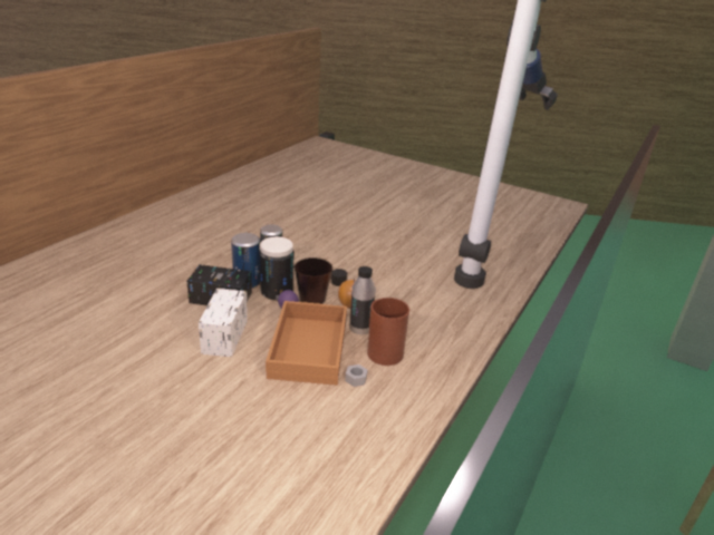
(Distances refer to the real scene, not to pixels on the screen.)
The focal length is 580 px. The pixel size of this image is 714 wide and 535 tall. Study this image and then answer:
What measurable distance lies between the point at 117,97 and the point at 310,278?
755 mm

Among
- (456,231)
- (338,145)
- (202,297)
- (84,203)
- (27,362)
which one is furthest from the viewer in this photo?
(338,145)

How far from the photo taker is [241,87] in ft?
6.349

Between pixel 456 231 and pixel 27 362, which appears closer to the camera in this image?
pixel 27 362

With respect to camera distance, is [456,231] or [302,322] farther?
[456,231]

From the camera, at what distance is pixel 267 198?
1.835 metres

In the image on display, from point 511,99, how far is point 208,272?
77.2cm

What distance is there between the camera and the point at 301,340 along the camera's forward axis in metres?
1.214

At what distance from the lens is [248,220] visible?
1696mm

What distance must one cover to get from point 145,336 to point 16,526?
0.447 meters

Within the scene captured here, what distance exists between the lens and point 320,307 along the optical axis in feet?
4.137

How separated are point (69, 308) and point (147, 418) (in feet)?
1.350

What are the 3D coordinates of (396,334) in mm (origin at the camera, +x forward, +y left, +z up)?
(1129, -77, -131)

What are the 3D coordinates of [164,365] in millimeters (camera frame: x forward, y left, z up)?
(1125, 373, -189)

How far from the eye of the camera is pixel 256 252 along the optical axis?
133.4 cm

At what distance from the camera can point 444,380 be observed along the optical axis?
1.137m

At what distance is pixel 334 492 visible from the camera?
896 mm
